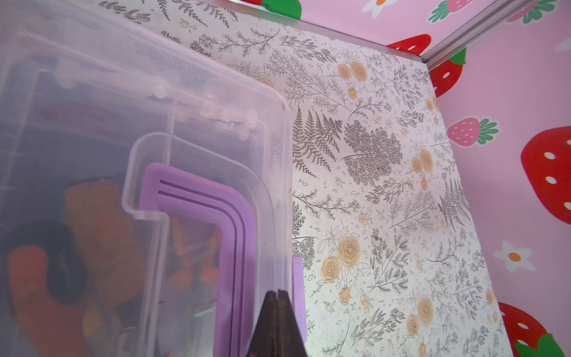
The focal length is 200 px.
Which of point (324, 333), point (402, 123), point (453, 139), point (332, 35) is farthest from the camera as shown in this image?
point (453, 139)

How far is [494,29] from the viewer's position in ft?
1.437

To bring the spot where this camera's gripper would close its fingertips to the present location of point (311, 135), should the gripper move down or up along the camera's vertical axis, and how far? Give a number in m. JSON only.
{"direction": "up", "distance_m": 0.123}

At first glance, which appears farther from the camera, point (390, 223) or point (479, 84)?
point (479, 84)

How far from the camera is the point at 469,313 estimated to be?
0.383m

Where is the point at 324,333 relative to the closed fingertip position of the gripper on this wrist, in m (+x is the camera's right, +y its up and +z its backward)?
(0.059, -0.118, -0.152)

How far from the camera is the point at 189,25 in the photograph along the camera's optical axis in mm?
244

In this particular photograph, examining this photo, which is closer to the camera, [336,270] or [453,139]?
[336,270]

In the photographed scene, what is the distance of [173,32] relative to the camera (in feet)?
0.767

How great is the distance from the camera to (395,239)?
1.090 feet

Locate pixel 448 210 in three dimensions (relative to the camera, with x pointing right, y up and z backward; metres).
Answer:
(0.358, -0.045, -0.416)

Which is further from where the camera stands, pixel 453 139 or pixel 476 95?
pixel 453 139

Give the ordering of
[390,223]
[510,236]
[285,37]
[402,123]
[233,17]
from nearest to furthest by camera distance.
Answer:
1. [233,17]
2. [285,37]
3. [390,223]
4. [402,123]
5. [510,236]

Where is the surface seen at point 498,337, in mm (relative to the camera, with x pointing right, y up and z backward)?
(457, -287, -410)

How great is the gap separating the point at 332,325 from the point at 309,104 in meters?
0.287

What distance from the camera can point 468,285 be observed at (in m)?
0.399

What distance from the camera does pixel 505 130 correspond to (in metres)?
0.439

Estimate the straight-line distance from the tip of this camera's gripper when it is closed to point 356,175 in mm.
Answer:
268

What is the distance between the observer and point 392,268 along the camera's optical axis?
316mm

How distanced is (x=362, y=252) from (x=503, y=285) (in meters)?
0.452

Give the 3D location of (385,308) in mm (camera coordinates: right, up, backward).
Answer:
(161, -168, -296)

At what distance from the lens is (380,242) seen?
12.40 inches

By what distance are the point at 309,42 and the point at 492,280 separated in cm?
65.2

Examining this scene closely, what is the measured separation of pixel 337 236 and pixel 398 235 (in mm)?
132

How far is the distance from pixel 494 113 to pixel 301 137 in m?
0.493

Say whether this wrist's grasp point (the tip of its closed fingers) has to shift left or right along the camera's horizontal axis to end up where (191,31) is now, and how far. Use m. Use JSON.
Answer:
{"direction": "left", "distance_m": 0.104}

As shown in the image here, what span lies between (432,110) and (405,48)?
0.160 metres
